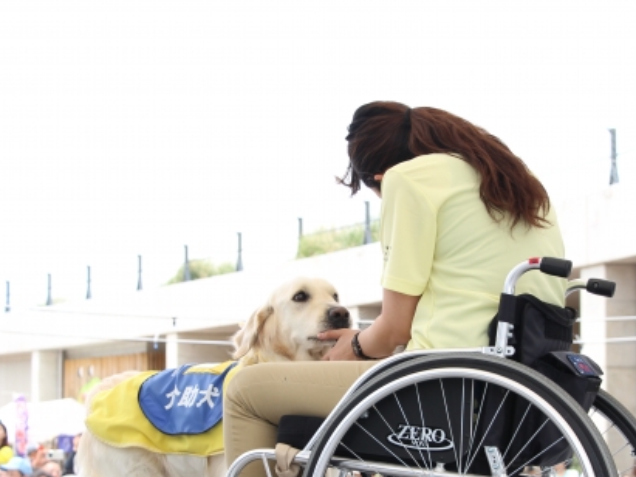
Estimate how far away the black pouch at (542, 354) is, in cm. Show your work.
Edges: (531, 295), (509, 472)
Physical span ≈ 36.4 cm
Span in the image = √((531 − 509)² + (472 − 295)²) = 178 px
Focal length ≈ 1090 px
Depth = focal length × physical span / span in the image = 1090 × 36.4 / 178 = 222.9 cm
